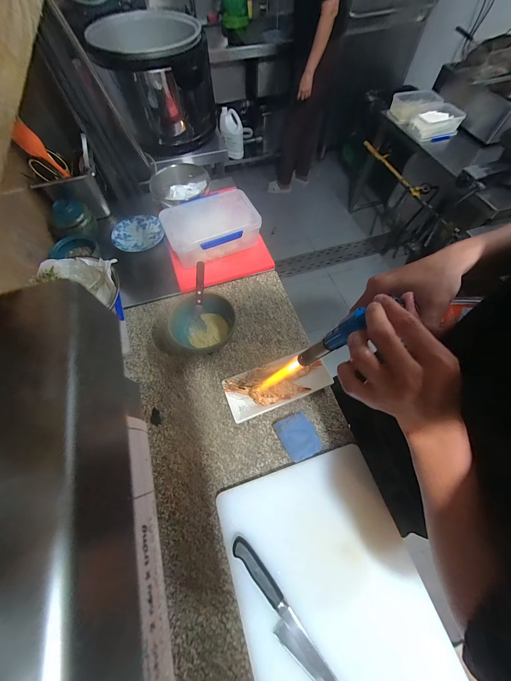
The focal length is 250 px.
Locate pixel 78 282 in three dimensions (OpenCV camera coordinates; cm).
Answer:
(-41.3, -13.5, 57.4)

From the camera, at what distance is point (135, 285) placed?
2.480ft

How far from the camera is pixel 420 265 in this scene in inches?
11.22

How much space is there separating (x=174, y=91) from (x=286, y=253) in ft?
4.675

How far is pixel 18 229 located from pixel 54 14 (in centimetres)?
47.1

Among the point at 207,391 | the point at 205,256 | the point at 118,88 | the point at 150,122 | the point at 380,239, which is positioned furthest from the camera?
the point at 380,239

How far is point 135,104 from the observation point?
87.9 cm

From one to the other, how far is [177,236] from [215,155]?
25.26 inches

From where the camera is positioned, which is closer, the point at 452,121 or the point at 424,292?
the point at 424,292

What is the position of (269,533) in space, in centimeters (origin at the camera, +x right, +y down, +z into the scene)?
(2.6, 35.5, 45.4)

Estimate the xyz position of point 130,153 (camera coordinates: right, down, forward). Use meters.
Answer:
(-0.437, -0.654, 0.863)

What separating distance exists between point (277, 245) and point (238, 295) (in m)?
1.657

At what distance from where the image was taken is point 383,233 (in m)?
2.150

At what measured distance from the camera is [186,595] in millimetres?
419

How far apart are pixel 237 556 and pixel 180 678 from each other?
7.17 inches

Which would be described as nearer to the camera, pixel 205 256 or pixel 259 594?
pixel 259 594

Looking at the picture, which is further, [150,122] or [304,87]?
[304,87]

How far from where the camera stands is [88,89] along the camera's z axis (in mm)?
677

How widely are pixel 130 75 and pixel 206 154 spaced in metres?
0.314

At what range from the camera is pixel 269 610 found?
0.392 meters

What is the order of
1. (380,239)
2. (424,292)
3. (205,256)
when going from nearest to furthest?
(424,292), (205,256), (380,239)

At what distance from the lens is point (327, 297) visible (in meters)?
1.764

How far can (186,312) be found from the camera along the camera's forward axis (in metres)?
0.642
